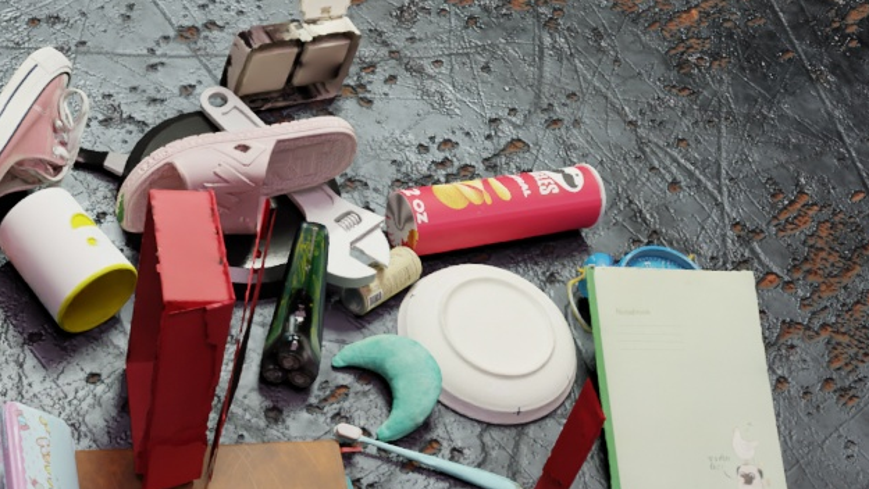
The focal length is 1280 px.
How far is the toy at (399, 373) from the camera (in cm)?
117.2
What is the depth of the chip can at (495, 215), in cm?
130.0
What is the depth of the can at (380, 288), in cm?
123.3
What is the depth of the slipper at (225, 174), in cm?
116.9
